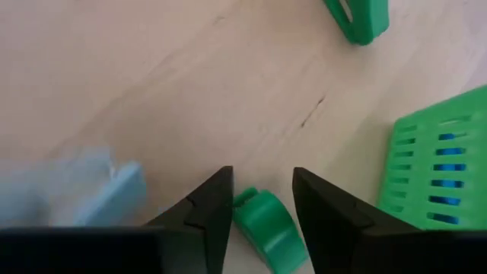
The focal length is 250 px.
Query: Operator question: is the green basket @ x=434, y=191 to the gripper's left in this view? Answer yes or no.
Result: no
